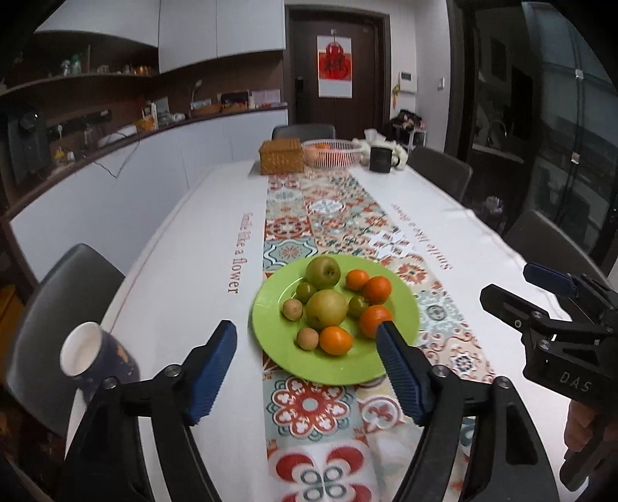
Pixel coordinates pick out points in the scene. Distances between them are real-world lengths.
How much is the distance from point (425, 407) to point (148, 108)? -> A straight line from point (425, 407) to point (148, 108) would be 189.5cm long.
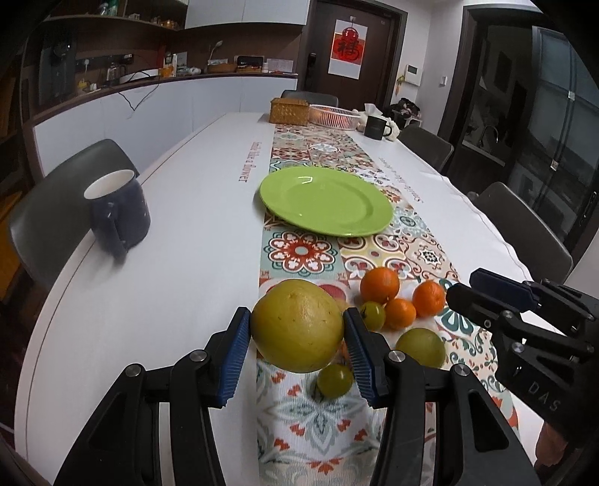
How much is the distance from point (265, 333) to point (284, 175)? -> A straight line from point (265, 333) to point (284, 175) would be 34.3cm long.
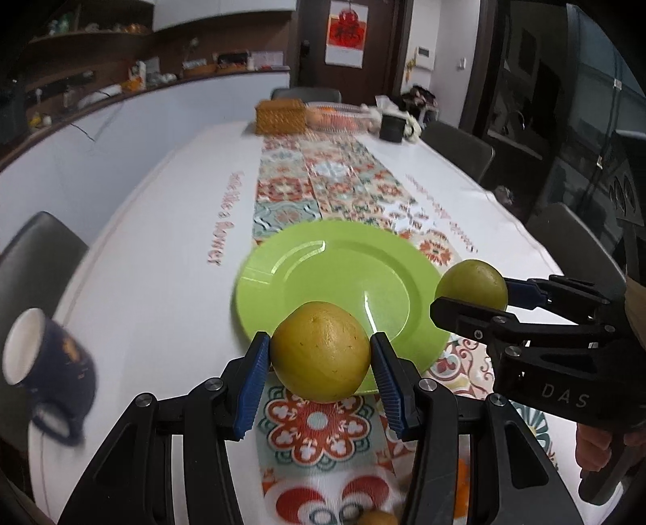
How much is the distance from point (336, 113) to point (385, 140)? -> A straight line from point (336, 113) to point (385, 140) would be 18.9cm long.
